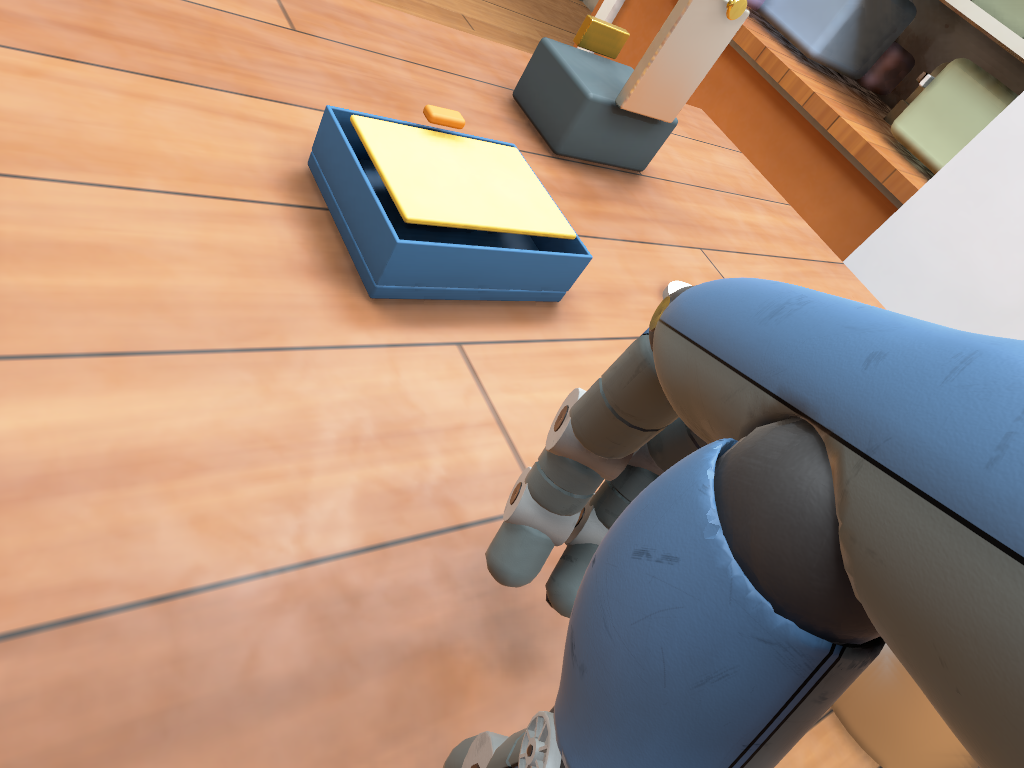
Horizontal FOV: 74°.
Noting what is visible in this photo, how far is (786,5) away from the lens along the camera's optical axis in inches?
90.74

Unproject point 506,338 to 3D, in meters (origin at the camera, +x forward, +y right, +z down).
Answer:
(0.459, -0.004, -0.031)

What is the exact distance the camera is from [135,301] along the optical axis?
1.097 feet

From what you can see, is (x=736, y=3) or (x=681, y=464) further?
(x=736, y=3)

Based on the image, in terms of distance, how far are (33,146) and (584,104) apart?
453 millimetres

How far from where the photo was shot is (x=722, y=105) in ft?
7.739

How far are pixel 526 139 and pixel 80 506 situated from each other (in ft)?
1.782

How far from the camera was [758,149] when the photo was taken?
2266 millimetres

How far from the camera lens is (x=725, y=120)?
2.354 meters

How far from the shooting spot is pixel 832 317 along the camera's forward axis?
0.415 feet

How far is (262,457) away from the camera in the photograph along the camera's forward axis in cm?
31.4

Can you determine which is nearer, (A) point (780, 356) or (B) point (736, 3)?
(A) point (780, 356)

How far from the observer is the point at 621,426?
0.745ft

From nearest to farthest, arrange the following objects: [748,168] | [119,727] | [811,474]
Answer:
[811,474] < [119,727] < [748,168]

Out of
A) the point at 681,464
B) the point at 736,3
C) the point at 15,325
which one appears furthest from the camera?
the point at 736,3

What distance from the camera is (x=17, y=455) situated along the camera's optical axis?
0.863 ft

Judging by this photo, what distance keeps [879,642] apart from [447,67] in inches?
27.84

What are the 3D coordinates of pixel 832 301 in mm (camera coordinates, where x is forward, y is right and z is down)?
(135, 64, -16)

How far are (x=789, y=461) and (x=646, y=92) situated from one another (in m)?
0.618

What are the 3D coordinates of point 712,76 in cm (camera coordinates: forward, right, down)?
(238.2, 70.1, -107.6)

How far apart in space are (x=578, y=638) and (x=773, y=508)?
0.048 m

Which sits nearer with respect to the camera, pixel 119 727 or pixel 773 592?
pixel 773 592

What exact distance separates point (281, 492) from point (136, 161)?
0.756ft
